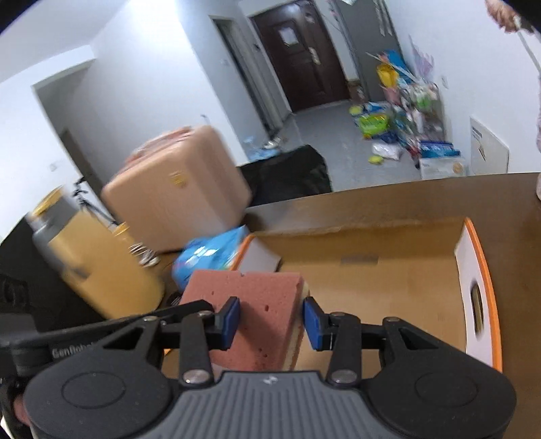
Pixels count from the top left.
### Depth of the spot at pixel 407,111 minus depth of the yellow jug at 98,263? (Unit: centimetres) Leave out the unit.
121.8

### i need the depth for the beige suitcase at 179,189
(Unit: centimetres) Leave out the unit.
44.5

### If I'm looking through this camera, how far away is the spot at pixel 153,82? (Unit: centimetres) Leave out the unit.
221.9

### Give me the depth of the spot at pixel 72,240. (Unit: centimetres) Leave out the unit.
33.1

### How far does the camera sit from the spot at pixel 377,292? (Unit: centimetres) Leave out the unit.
31.4

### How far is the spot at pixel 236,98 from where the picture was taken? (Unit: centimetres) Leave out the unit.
265.6

